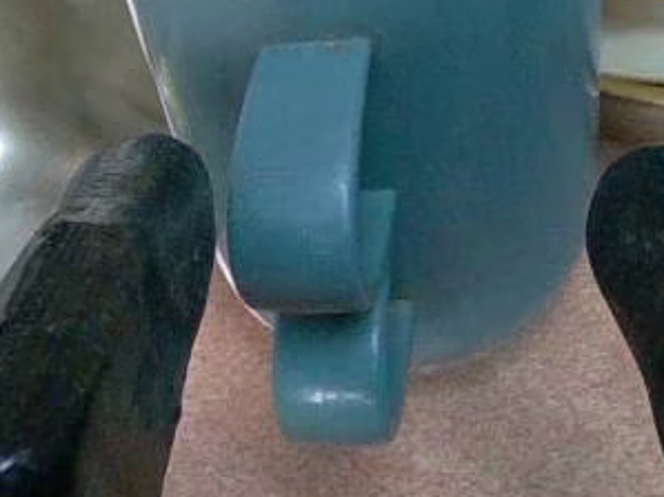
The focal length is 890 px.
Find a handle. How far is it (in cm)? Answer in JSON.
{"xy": [312, 234], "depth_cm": 10.8}
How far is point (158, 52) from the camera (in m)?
0.143
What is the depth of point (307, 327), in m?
0.121
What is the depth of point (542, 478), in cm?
15.6
